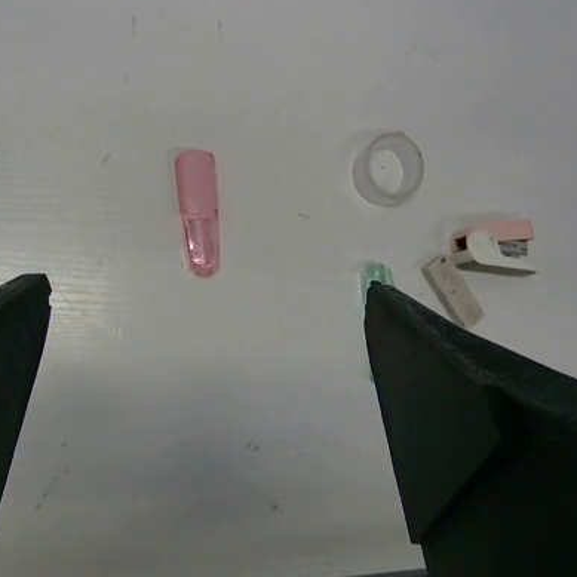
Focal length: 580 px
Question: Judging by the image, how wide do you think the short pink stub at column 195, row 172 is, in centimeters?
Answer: about 2.5 centimeters

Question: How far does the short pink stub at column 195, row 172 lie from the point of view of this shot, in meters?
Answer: about 0.391 meters

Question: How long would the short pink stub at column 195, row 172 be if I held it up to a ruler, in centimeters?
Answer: about 8.6 centimeters

